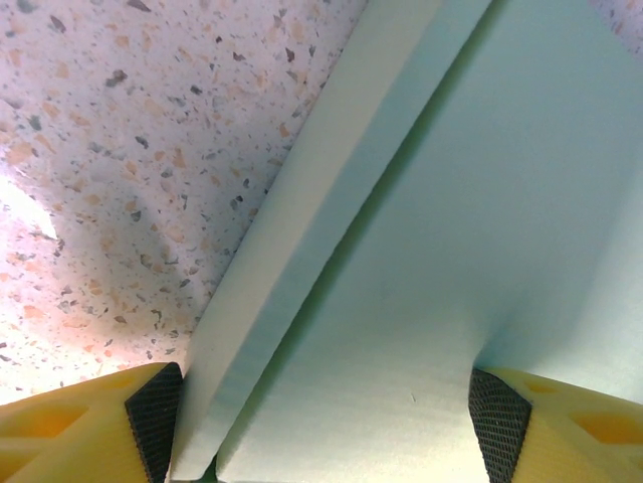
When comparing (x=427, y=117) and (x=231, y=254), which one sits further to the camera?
(x=231, y=254)

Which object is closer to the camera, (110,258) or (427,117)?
(427,117)

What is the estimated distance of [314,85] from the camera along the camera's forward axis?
0.290ft

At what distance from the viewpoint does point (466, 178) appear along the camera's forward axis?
0.07 meters

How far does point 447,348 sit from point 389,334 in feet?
0.06

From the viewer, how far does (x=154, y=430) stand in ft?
0.27

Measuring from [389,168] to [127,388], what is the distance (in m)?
0.07

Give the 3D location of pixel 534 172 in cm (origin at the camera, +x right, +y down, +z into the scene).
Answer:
(4.4, -1.4, 8.0)

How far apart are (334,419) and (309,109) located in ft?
0.23

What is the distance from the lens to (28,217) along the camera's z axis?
0.270 feet

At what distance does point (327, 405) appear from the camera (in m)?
0.08

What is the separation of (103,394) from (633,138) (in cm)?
12.3

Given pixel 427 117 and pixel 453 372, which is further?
pixel 453 372

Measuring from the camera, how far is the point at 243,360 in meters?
0.07

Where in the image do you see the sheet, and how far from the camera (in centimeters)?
(431,252), 7.8 centimeters

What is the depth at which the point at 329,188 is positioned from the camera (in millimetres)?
64

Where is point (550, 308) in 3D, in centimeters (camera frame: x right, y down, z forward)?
(5.7, 1.7, 9.7)

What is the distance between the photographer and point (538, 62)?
7.0cm
